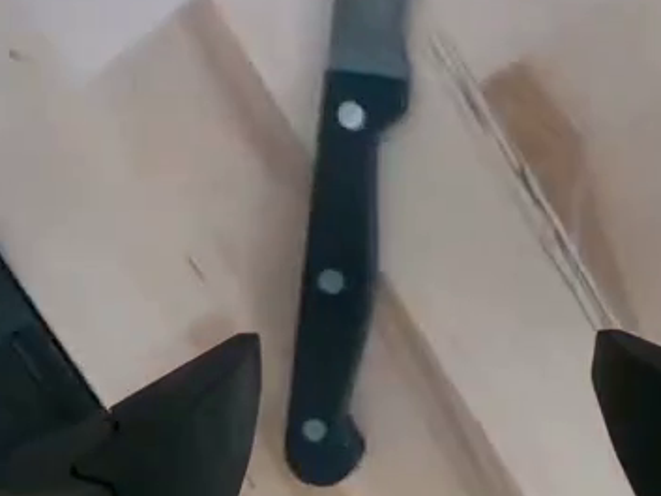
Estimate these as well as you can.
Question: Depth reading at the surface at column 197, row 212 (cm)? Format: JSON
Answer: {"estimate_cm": 16.6}

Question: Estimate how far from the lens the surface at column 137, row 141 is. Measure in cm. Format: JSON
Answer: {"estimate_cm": 16.7}

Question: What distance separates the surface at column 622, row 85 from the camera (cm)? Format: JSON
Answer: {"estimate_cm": 13.3}

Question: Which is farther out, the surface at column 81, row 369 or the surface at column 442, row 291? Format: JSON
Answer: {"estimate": "surface at column 81, row 369"}

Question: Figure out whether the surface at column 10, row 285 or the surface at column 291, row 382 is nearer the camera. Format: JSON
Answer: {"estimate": "surface at column 291, row 382"}

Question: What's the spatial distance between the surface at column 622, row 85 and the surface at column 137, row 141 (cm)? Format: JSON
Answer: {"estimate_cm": 12.3}

